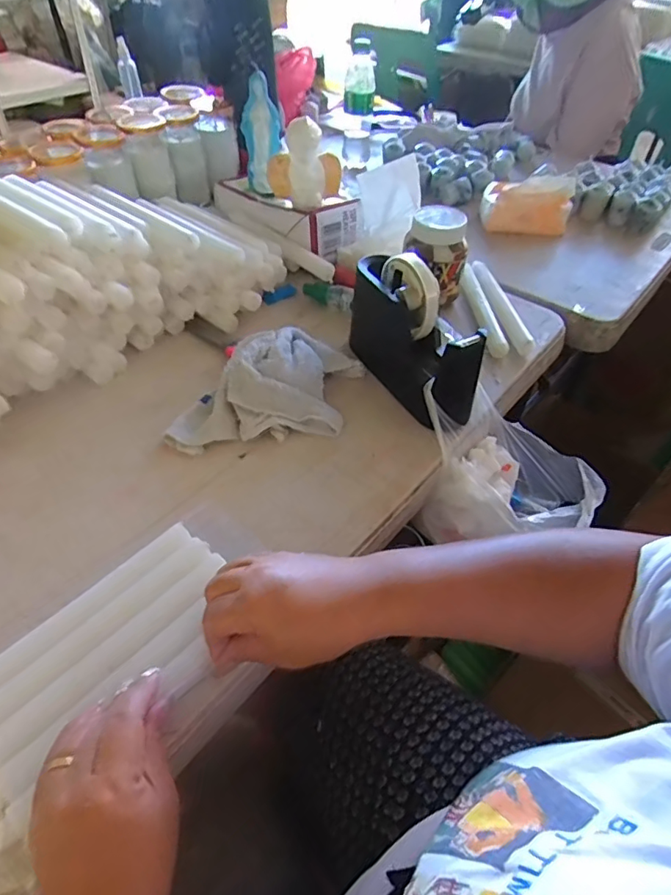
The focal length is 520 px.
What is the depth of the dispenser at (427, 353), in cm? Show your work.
Opposite edges: (362, 259), (464, 424)
Real span ≈ 20.0 cm
Span in the image = √((464 − 362)² + (424 − 259)²) = 194 px
Distance from the camera = focal length × real span / span in the image = 520 × 20.0 / 194 = 53.6 cm
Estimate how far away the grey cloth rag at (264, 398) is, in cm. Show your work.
Opposite edges: (165, 435), (339, 412)
Real span ≈ 18.2 cm
Span in the image = √((339 − 165)² + (435 − 412)²) = 176 px
Distance from the camera = focal length × real span / span in the image = 520 × 18.2 / 176 = 53.8 cm
